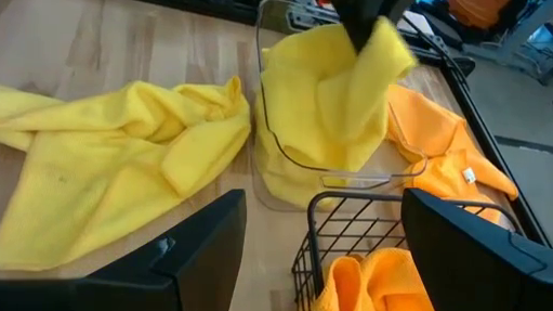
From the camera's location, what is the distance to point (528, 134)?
2.197m

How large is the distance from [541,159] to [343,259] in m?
2.458

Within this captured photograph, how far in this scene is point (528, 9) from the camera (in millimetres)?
2572

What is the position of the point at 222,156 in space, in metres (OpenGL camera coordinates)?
(-0.057, -0.001, -0.383)

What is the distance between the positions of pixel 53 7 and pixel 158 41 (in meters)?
0.130

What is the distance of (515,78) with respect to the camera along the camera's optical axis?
2.604 m

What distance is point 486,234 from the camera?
0.072m

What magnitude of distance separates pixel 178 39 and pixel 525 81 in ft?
9.889

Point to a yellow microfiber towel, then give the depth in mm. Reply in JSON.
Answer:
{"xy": [330, 95], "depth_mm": 326}

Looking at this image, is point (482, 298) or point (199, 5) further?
point (199, 5)

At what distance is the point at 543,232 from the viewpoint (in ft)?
1.606

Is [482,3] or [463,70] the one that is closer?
[463,70]

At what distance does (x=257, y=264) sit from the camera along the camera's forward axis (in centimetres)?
35.3

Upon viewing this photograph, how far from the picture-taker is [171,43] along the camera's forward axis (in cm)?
48.6

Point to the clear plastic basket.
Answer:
[281,166]

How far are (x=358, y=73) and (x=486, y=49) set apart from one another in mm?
2930

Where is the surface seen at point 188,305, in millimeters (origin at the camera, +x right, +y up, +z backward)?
(-16, -27, -65)

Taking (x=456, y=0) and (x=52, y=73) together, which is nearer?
(x=52, y=73)

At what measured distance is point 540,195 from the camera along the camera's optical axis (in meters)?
1.897
